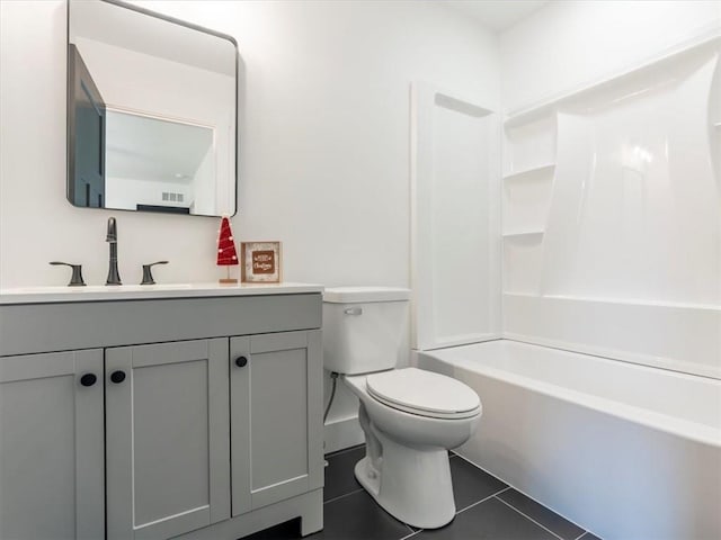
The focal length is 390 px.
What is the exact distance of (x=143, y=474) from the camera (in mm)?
1127

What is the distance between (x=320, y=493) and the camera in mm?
1433

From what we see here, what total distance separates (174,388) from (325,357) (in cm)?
79

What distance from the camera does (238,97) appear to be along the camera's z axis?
1766mm

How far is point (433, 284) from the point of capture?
2.37 m

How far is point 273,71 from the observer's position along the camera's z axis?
185 cm

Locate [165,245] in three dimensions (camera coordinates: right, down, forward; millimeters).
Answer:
(-803, -99, 1608)

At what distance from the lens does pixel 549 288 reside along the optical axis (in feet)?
7.88

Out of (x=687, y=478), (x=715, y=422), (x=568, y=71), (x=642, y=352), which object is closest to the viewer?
(x=687, y=478)

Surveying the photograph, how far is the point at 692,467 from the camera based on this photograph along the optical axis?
1.18 metres

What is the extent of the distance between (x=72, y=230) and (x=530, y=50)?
2723 millimetres

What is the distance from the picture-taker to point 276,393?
1.34 m

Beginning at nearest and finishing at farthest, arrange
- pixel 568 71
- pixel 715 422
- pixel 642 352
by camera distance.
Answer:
pixel 715 422 < pixel 642 352 < pixel 568 71

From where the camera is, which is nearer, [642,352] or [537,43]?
[642,352]

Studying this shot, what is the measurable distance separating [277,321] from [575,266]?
1.80 m

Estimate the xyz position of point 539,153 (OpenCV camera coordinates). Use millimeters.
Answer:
(1130, -738, 2479)

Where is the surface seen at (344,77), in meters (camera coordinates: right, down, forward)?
(-0.09, -1.02, 2.07)

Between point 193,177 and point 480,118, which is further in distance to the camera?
point 480,118

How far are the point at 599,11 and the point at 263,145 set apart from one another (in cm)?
198

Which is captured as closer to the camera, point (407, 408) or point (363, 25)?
point (407, 408)

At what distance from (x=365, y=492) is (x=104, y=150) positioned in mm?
1730

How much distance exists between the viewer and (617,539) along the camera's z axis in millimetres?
1333

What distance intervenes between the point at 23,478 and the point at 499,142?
9.31ft
